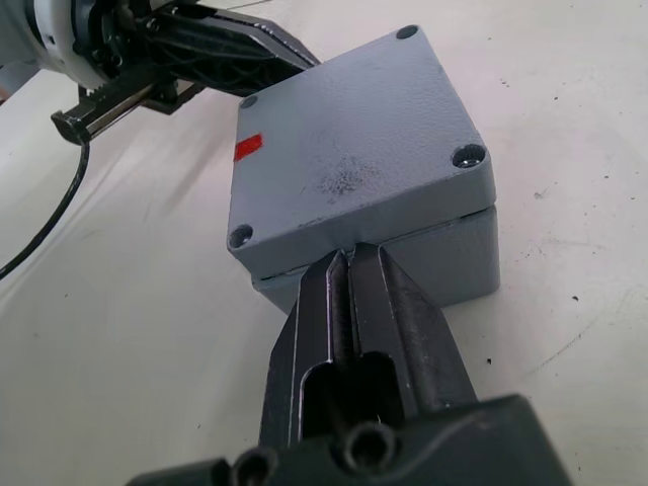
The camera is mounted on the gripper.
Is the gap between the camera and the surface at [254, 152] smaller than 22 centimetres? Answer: Yes
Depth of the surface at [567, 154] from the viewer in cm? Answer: 15.9 centimetres
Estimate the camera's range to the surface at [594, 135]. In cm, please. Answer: 16.4 centimetres
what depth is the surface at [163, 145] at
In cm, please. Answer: 26.2 centimetres
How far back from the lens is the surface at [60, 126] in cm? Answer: 14.5 centimetres
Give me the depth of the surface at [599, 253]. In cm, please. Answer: 13.1 centimetres
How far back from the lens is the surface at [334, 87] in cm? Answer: 12.7 centimetres
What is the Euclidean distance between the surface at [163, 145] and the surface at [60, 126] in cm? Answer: 11.9 centimetres
